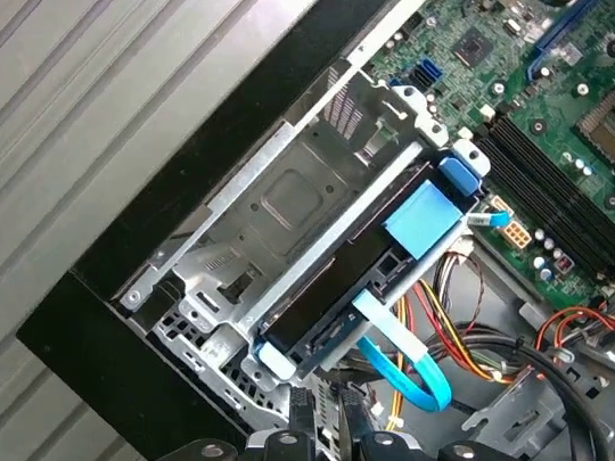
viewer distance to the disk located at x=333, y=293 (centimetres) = 18.9
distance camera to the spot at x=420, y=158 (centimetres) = 19.1
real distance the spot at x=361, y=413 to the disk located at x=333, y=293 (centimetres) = 6.3
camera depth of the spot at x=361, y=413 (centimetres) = 13.3
